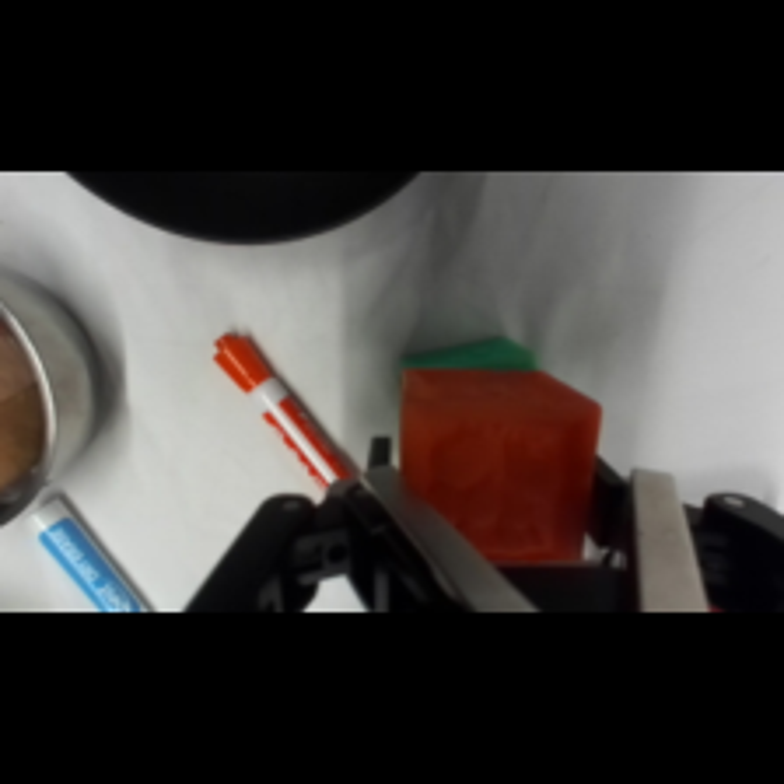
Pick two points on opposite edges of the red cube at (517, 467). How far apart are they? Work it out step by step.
Physical size ≈ 5.1 cm
Edge pixels: (404, 467), (593, 467)
Apparent size = 593 - 404 = 189 px
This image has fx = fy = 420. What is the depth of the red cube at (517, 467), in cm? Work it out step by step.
Depth = focal length × physical size / apparent size = 420 × 5.1 / 189 = 11.3 cm
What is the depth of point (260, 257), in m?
0.202
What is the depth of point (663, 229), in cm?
19.6
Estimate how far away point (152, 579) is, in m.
0.245
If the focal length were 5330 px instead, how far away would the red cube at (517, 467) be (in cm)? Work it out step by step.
Depth = focal length × physical size / apparent size = 5330 × 5.1 / 189 = 143.8 cm
